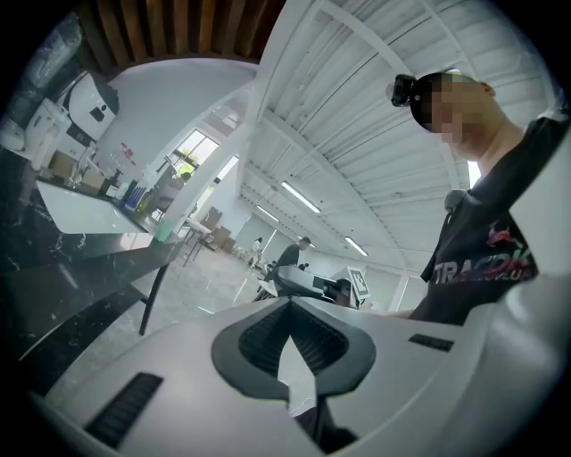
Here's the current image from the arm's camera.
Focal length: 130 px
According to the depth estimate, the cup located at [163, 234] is 1.5 ft from the camera.
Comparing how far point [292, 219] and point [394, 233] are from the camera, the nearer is point [394, 233].
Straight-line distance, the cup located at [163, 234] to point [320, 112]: 6.9 ft.
